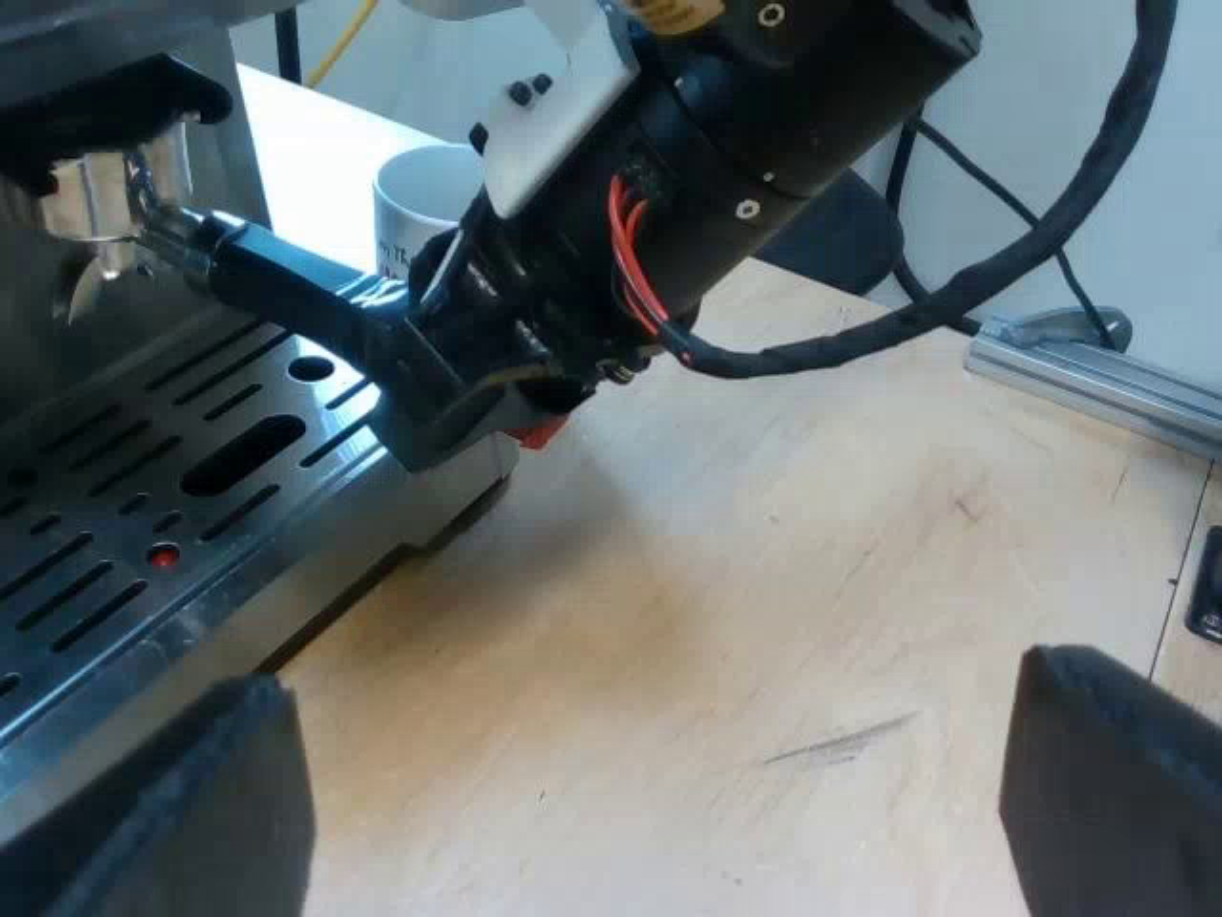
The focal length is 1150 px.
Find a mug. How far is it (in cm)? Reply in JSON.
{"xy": [421, 191], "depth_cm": 56.5}
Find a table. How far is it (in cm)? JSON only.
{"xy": [802, 574], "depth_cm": 50.3}
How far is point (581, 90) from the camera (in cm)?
28.0
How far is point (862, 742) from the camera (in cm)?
43.7
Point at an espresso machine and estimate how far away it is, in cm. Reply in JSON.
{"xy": [115, 96], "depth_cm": 34.6}
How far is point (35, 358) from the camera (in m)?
0.431
